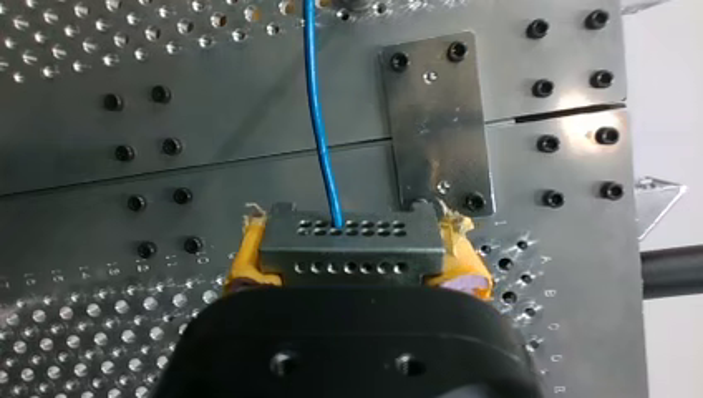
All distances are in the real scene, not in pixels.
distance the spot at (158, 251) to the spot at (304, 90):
14 centimeters
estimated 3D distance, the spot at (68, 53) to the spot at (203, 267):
15 centimeters
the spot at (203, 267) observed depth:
31 centimeters
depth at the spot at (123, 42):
29 centimeters
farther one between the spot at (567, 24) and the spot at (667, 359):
The spot at (667, 359)
